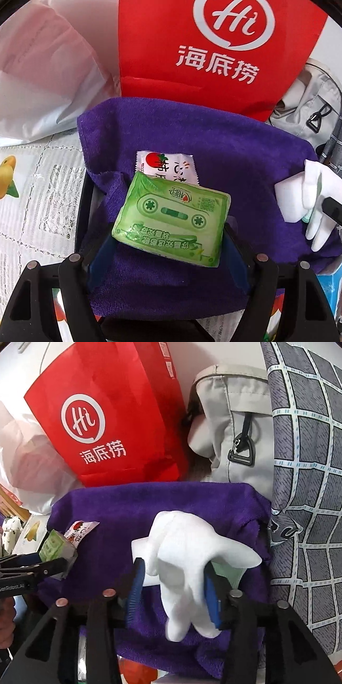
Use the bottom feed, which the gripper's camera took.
- Estimate the distance that separates the crumpled white sock at (185, 560) and the surface at (174, 658). Answer in metres.
- 0.091 m
- i need the depth for the crumpled white sock at (185, 560)
Answer in metres.
- 0.108 m
- In three-dimensional space, how far apart are the surface at (113, 565) and the surface at (149, 411)? Answer in metres.
- 0.198 m
